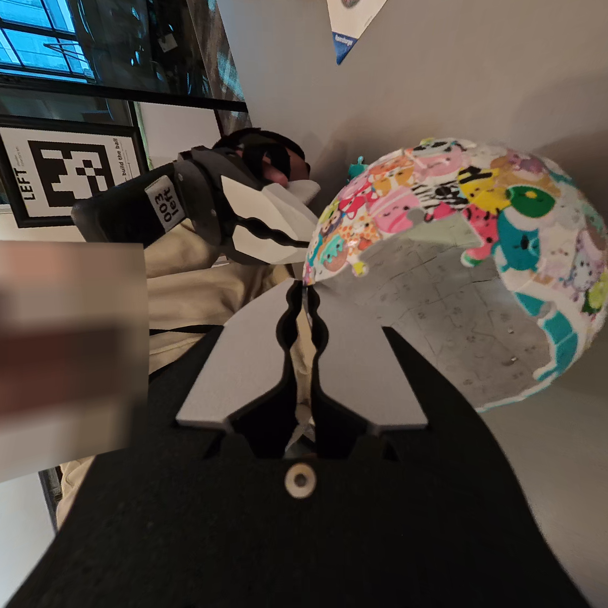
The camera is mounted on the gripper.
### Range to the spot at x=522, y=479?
Estimated at 18.6 cm.

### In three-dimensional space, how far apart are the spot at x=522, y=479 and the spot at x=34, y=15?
About 543.2 cm apart.

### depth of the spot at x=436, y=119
Roughly 17.8 cm from the viewpoint.

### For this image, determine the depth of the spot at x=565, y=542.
Estimated at 17.1 cm.

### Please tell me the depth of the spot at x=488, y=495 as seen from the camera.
Its depth is about 5.1 cm.

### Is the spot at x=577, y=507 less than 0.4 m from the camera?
yes

